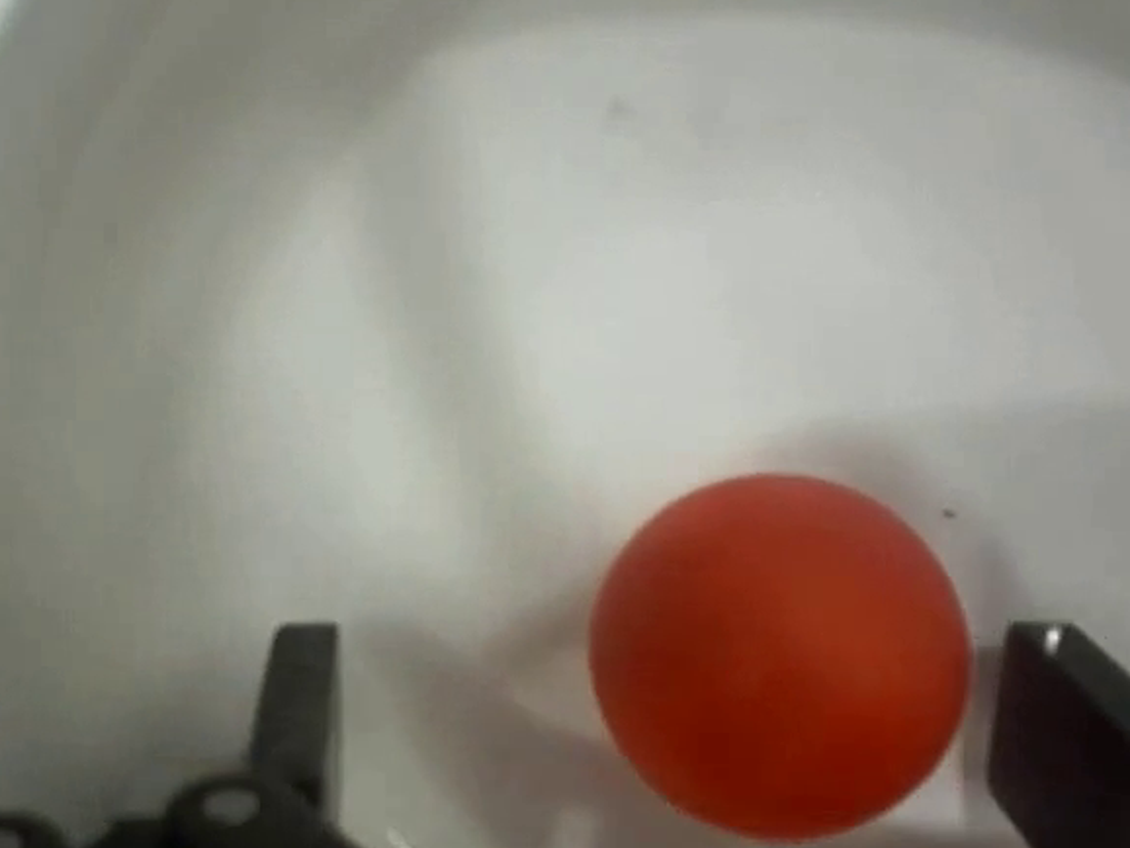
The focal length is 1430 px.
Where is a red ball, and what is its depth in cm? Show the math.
Location: (781, 653)
Edge pixels: (652, 519), (908, 796)
Span in the image = √((908 − 652)² + (796 − 519)²) = 377 px
True span ≈ 3.9 cm
Depth = focal length × true span / span in the image = 1430 × 3.9 / 377 = 14.8 cm
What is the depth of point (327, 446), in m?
0.174
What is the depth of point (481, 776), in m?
0.183
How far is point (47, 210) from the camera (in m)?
0.134
